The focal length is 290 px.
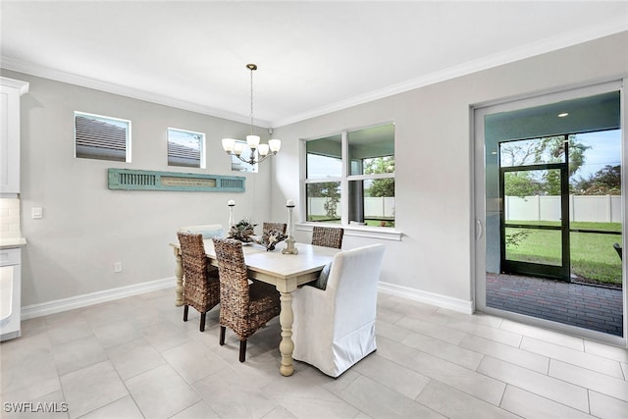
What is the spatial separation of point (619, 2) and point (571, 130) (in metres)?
1.02

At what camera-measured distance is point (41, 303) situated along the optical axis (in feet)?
10.7

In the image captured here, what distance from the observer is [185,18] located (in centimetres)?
235

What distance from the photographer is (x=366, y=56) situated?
299 centimetres

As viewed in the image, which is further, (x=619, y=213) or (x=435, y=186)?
(x=435, y=186)

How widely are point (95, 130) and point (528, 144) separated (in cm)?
511

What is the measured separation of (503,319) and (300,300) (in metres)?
2.35

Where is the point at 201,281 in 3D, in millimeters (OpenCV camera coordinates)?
(-1096, 699, 2824)

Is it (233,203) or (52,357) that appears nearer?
(52,357)

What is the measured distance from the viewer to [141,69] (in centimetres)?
326

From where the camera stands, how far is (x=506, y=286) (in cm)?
329

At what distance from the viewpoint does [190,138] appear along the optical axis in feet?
15.1

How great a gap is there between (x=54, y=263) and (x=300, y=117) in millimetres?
3940

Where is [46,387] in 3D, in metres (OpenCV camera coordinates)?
(-1.86, 1.23, 2.01)

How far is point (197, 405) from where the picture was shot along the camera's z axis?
1832mm

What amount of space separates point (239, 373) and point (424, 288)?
2.44 m

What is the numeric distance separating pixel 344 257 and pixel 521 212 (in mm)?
2299

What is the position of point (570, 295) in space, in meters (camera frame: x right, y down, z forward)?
(2.56, 0.86, 2.88)

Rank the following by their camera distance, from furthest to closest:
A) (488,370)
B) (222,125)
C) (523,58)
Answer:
(222,125) → (523,58) → (488,370)

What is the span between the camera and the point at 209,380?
209cm

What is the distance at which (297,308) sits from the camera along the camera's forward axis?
229 cm

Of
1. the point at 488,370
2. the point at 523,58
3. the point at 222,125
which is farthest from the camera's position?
the point at 222,125
